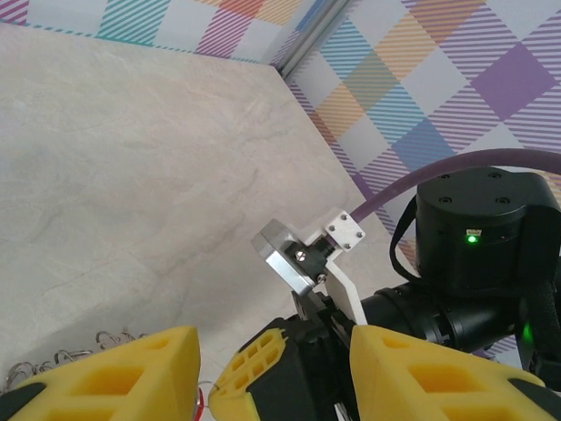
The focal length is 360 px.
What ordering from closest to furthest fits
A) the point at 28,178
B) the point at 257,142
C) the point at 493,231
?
the point at 493,231, the point at 28,178, the point at 257,142

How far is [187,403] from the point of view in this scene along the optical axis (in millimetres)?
82

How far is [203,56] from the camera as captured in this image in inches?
24.50

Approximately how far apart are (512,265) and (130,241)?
0.317m

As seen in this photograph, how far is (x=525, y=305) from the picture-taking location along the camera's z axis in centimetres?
20.5

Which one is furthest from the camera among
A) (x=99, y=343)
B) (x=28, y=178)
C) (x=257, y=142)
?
(x=257, y=142)

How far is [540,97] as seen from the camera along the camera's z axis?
0.568m

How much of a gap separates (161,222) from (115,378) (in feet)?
1.083

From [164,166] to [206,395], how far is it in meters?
0.258

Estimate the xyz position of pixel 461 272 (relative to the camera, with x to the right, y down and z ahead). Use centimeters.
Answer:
(10.2, 3.5, 20.2)

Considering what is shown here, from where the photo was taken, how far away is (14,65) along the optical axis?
377 mm

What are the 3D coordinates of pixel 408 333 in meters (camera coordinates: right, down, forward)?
(0.078, 0.075, 0.218)

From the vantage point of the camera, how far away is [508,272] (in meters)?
0.202

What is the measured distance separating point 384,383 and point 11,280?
308 mm

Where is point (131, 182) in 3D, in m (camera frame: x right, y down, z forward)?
(-0.165, -0.031, 0.389)

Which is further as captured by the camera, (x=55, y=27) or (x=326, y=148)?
(x=326, y=148)

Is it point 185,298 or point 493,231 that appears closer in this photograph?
point 493,231

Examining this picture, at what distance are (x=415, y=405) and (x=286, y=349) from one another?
0.166 metres

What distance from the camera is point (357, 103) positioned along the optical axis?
2.471 feet

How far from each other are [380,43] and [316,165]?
28.0 centimetres

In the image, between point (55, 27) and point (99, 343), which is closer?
point (99, 343)

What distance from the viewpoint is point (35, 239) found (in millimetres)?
298

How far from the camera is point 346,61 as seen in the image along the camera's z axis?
2.458ft
